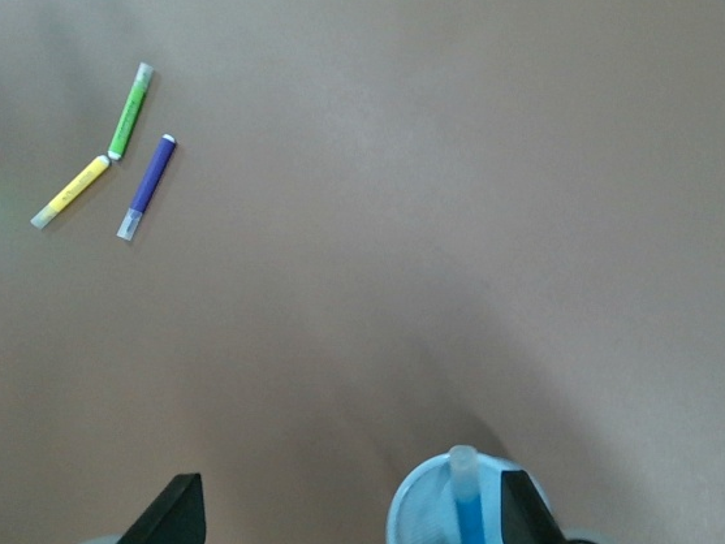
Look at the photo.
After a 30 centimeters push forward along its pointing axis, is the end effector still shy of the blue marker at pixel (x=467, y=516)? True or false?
False.
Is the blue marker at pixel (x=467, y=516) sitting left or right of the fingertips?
Right, I think.
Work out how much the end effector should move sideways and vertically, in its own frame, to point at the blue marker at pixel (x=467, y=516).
You'd move 6.2 centimeters right and 8.9 centimeters down.
